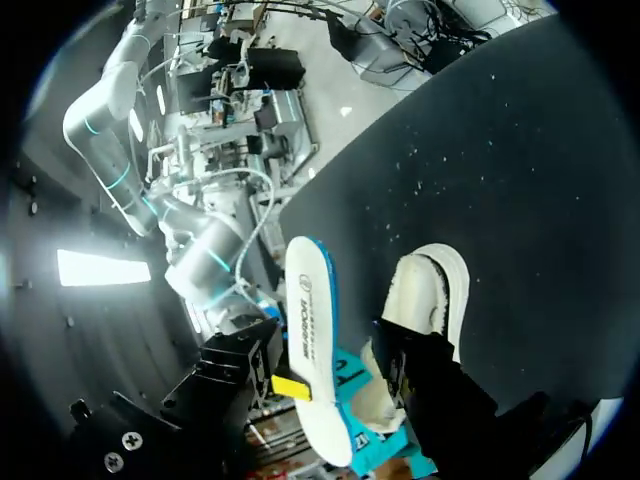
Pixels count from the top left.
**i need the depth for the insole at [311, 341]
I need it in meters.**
0.144 m

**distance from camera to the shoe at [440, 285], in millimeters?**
169 mm

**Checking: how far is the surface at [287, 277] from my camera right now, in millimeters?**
164 mm

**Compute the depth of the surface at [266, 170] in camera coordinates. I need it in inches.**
116.8 in

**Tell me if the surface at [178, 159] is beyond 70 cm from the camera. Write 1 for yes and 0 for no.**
1

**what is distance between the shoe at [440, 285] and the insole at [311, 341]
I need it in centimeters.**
12.1 cm

